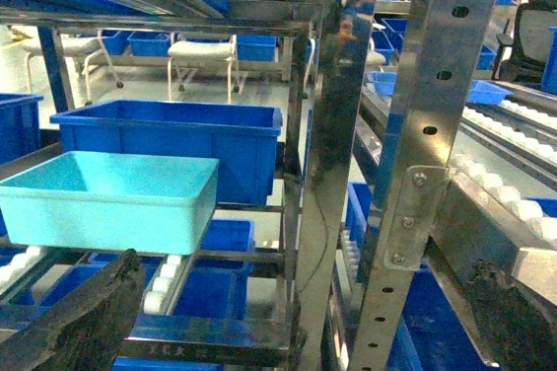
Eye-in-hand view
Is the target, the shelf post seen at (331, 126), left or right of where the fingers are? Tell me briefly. That's right.
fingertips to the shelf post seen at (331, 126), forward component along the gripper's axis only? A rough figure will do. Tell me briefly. The shelf post seen at (331, 126): 9 inches.
